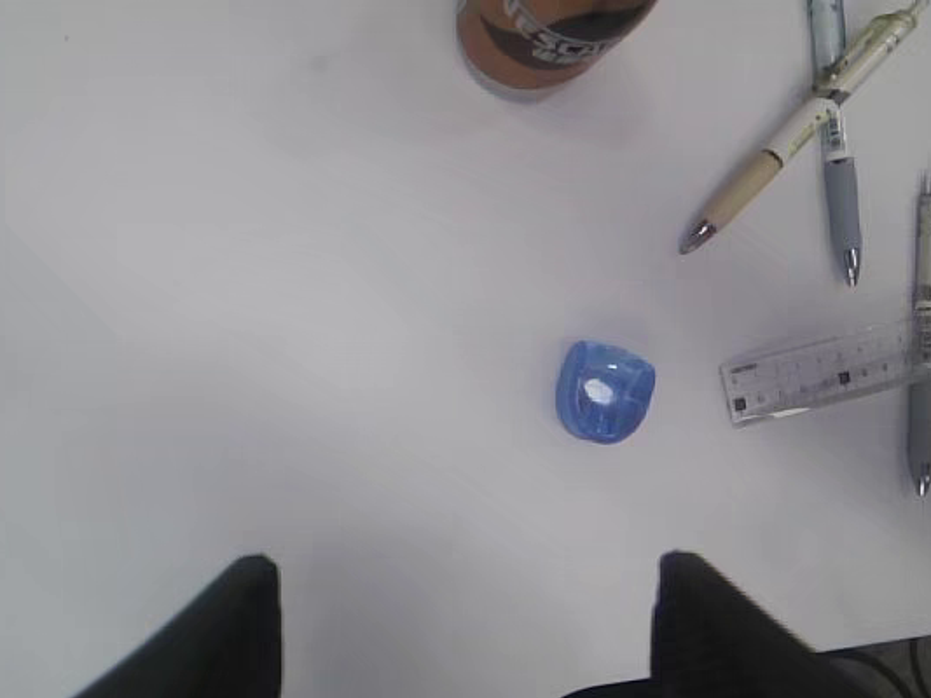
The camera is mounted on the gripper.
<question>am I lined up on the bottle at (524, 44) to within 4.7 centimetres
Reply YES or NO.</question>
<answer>NO.</answer>
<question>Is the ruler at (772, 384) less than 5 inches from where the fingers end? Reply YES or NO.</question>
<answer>NO.</answer>
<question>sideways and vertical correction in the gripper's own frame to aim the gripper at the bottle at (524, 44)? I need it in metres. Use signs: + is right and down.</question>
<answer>0.021, -0.077</answer>
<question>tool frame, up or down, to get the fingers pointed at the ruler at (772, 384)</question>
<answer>down</answer>
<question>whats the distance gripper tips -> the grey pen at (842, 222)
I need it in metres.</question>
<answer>0.332</answer>
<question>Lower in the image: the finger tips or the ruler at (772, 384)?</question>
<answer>The finger tips.</answer>
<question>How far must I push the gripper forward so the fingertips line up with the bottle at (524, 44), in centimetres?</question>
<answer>22.6</answer>
